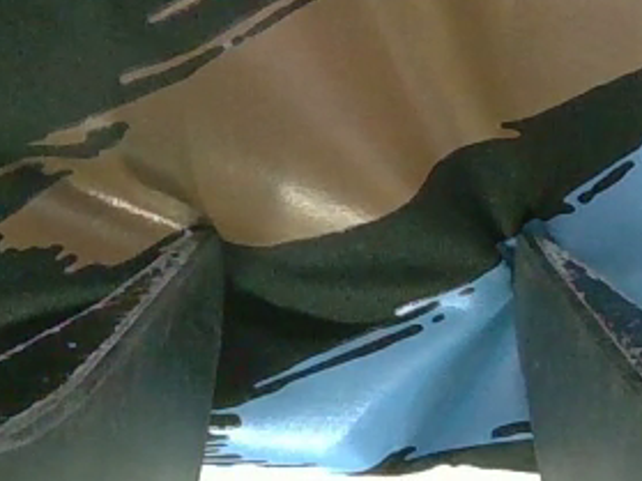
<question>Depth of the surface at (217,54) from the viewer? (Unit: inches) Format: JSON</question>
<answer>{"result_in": 5.3}</answer>
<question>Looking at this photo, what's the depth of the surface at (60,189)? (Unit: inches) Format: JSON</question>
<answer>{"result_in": 5.8}</answer>
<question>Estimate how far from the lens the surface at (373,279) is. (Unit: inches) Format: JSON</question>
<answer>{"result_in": 5.7}</answer>
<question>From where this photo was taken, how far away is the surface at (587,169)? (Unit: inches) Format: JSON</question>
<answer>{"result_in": 5.4}</answer>
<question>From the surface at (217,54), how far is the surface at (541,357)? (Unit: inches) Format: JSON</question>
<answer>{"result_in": 2.5}</answer>
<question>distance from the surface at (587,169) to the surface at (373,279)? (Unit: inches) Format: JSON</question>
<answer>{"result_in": 1.5}</answer>
